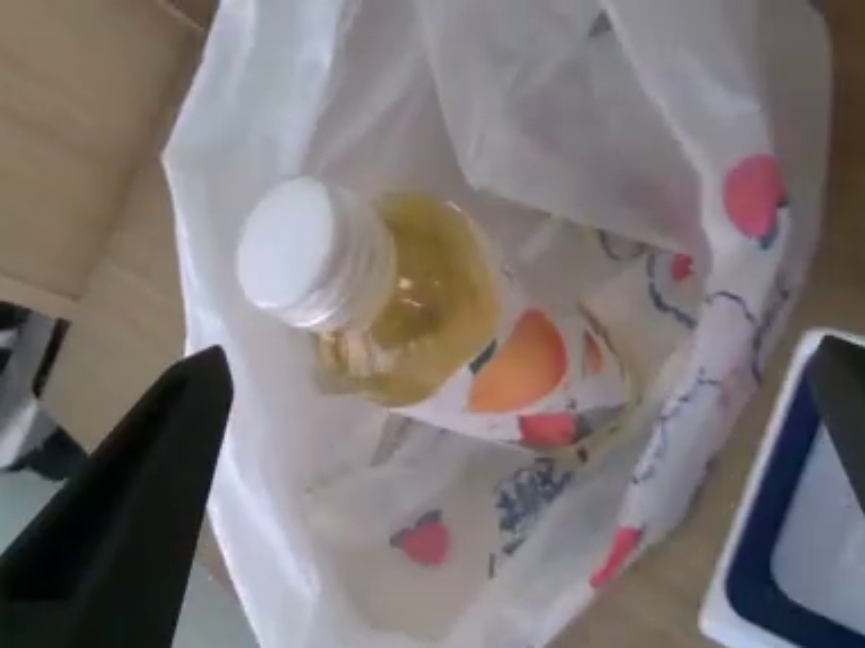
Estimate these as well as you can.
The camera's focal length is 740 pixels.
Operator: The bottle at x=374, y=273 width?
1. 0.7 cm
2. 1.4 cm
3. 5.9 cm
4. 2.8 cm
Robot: 3. 5.9 cm
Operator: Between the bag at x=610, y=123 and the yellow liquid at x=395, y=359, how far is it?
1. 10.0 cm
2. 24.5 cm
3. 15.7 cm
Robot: 3. 15.7 cm
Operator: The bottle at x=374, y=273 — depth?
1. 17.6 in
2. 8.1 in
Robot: 2. 8.1 in
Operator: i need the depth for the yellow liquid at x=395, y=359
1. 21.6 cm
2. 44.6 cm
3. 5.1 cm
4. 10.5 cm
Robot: 1. 21.6 cm
